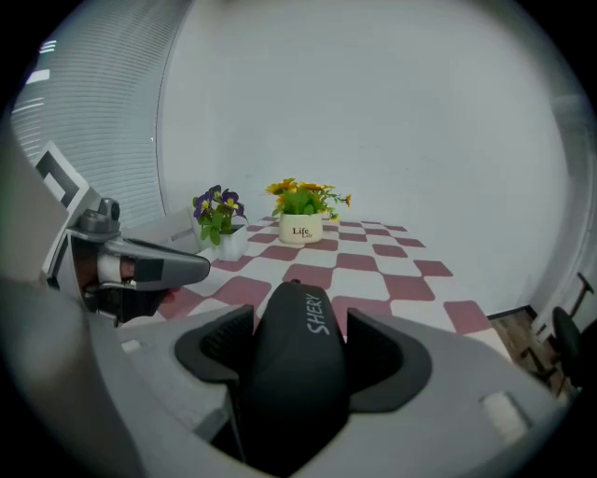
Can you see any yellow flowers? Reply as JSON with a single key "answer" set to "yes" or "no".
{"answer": "yes"}
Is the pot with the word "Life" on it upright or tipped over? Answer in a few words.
It is upright.
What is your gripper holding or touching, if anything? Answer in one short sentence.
There is a dark object with "SHERY" written on it in front of the camera, but it isn't clear whether the gripper is holding anything.
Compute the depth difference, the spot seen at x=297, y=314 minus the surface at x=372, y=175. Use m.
-0.403
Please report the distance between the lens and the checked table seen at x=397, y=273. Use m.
0.231
